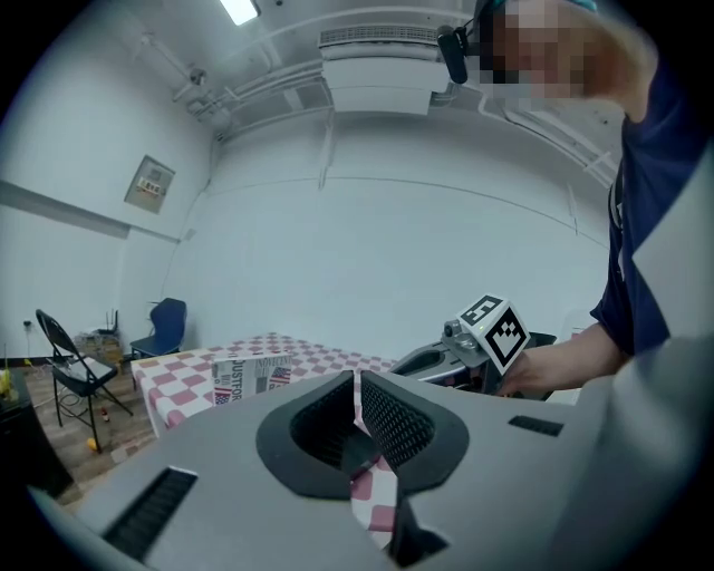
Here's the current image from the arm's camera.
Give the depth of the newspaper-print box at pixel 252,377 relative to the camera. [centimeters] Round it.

It's about 43cm away.

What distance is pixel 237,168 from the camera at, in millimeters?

Somewhere near 1580mm.

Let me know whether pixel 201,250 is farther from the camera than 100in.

no

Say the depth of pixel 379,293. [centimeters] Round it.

Around 117cm.

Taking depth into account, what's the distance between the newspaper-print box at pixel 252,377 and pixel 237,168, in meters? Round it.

~2.39m

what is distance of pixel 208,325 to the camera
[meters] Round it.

Pixel 208,325 sits about 1.44m away.

